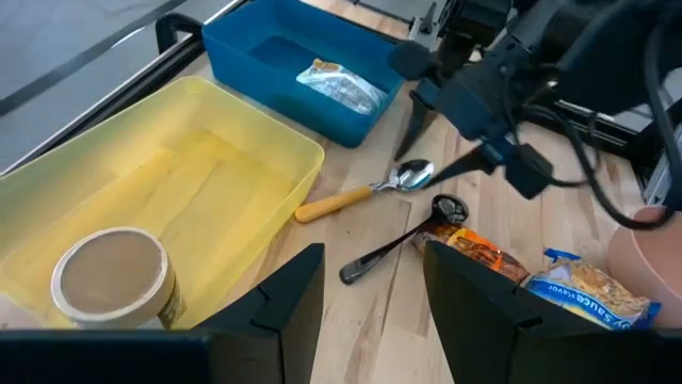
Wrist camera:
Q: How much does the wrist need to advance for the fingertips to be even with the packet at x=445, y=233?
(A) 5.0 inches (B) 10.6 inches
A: B
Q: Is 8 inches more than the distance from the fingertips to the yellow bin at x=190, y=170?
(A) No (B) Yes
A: A
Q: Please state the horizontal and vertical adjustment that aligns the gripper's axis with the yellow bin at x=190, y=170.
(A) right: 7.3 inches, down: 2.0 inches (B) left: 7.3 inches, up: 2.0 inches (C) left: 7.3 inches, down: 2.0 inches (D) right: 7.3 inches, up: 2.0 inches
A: C
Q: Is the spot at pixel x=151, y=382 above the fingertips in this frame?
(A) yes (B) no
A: B
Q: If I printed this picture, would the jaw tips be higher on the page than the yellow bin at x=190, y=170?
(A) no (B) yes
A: A
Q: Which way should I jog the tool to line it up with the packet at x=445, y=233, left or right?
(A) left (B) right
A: B
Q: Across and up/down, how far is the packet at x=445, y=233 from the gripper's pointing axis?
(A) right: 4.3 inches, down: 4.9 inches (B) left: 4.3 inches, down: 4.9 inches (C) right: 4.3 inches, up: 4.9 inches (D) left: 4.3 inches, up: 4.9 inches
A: A
